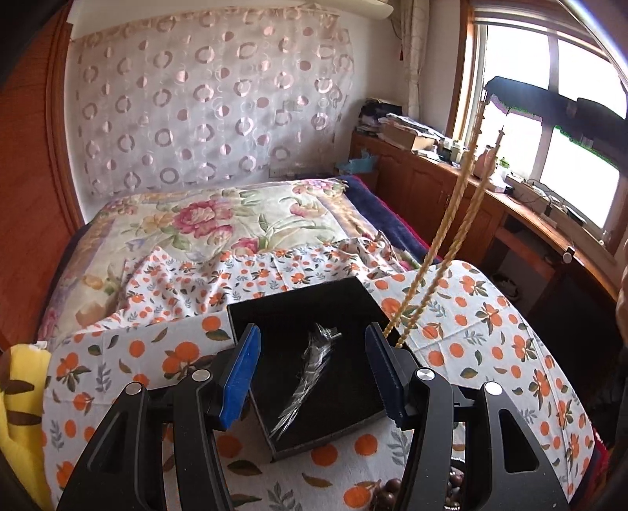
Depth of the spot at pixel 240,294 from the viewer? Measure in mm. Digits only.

637

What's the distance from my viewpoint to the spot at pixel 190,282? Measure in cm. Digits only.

61.9

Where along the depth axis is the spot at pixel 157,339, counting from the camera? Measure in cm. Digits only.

21.4

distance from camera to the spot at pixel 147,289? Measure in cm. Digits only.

54.7

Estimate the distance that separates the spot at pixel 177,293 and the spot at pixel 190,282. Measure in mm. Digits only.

57

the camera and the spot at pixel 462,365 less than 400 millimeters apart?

Yep.

